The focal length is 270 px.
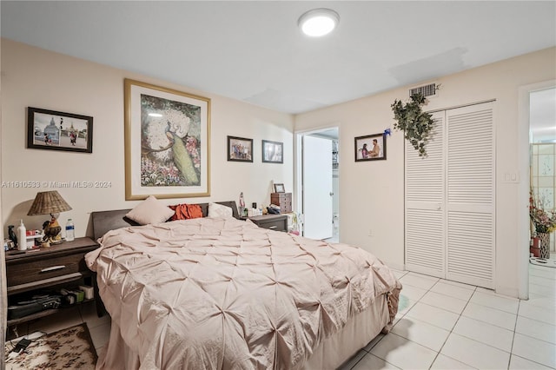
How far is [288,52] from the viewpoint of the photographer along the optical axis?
9.11ft

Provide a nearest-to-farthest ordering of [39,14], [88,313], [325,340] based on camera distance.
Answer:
[325,340], [39,14], [88,313]

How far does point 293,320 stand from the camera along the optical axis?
144cm

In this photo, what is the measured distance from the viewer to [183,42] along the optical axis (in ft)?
8.51

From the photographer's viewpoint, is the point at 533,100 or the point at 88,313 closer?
the point at 88,313

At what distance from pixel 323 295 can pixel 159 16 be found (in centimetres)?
244

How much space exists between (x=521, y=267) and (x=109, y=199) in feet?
14.9

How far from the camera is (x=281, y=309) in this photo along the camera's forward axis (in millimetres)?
1437

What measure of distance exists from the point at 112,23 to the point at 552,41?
4.04 meters

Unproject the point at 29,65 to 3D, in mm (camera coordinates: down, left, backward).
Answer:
(-1140, 2367, -2596)

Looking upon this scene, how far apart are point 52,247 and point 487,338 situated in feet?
12.5

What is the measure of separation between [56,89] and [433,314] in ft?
14.2

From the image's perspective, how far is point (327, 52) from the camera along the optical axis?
2779mm

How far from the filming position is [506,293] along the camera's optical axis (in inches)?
118

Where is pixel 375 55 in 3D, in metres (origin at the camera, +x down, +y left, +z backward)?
(-1.35, -1.02, -2.84)

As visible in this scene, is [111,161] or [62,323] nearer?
[62,323]

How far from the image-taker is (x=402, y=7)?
2098 mm

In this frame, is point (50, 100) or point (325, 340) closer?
point (325, 340)

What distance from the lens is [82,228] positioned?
288 centimetres

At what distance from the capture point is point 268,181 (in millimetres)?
4746

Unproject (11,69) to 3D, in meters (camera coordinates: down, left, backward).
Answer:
(-1.07, 2.46, -2.51)

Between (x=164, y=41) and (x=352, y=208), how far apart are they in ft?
11.2

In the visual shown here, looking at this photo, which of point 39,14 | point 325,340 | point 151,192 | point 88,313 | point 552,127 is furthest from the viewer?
point 552,127
